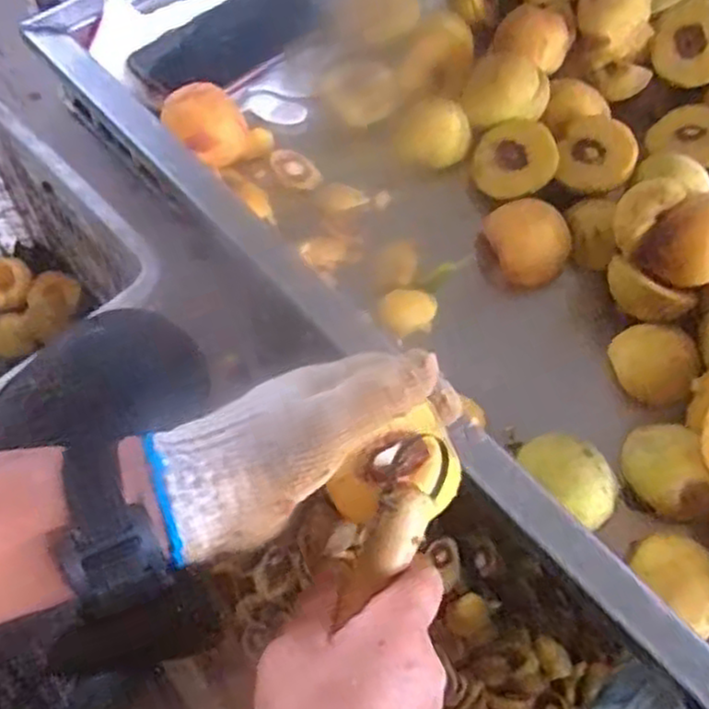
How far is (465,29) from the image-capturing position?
1.914 feet

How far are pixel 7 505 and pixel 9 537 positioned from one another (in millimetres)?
13

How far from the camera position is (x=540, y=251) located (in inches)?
19.54

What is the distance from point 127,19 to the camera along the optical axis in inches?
21.88

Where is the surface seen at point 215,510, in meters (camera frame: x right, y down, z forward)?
(-0.055, 0.062, 0.289)

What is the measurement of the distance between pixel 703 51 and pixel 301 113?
31.0cm

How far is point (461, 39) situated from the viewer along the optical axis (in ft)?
1.896

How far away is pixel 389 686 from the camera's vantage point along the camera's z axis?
0.260 metres

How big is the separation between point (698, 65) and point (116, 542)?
1.769ft

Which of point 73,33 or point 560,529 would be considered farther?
point 73,33

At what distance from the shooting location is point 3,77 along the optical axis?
1.116m

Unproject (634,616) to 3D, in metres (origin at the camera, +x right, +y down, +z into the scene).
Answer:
(0.139, 0.130, 0.362)

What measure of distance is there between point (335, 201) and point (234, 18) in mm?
224

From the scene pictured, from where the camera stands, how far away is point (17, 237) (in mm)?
952

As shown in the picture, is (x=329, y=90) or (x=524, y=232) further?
(x=329, y=90)

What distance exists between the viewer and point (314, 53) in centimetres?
58.3

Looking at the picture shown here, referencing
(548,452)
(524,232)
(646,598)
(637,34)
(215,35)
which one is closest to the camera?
(646,598)

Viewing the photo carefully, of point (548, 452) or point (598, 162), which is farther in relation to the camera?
point (598, 162)

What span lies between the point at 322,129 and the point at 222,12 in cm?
15.2

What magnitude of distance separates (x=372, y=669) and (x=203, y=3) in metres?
0.544

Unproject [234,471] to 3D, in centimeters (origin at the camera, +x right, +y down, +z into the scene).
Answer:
(-4.7, 4.6, 28.7)

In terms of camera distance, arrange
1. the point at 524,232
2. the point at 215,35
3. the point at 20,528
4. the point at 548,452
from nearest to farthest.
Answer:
1. the point at 20,528
2. the point at 548,452
3. the point at 524,232
4. the point at 215,35

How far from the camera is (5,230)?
3.046 ft
